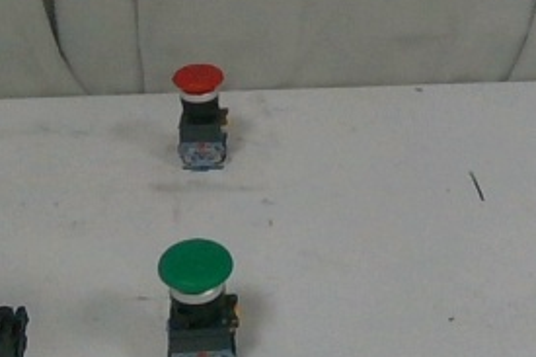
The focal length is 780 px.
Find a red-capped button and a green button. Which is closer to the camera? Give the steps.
Red-capped button: at (195, 79), depth ~ 57.5 cm
Green button: at (195, 264), depth ~ 39.3 cm
Comparison: 39.3 < 57.5
Closer: green button
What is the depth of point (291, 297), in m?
0.48
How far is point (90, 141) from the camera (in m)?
0.64
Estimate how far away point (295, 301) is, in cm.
47.5
